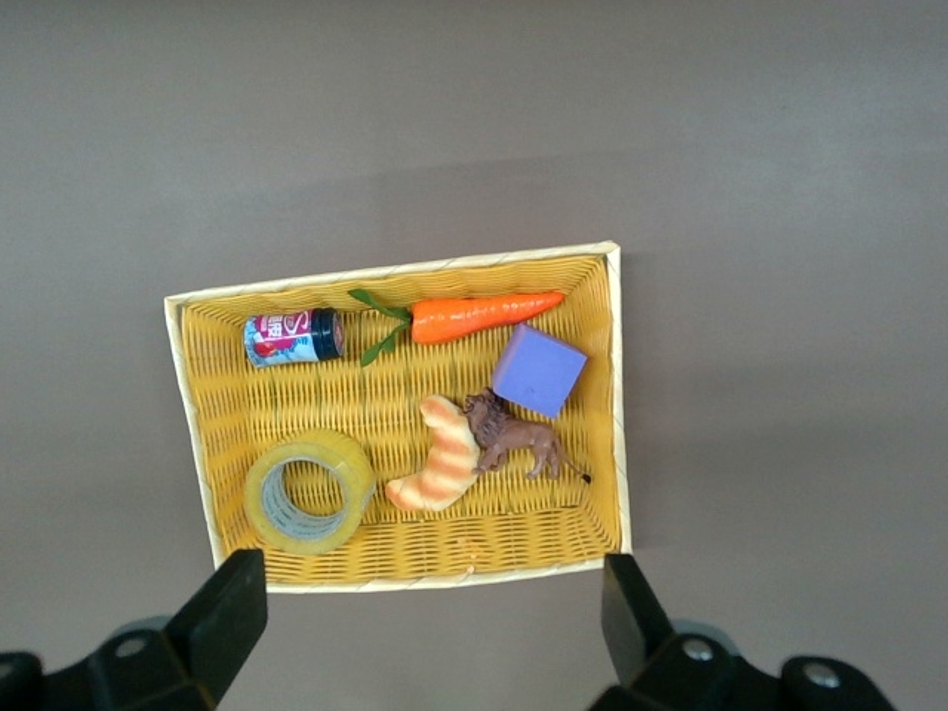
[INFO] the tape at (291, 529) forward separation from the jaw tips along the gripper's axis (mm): 367
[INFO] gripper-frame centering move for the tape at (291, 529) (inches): left 6.4; down 5.8
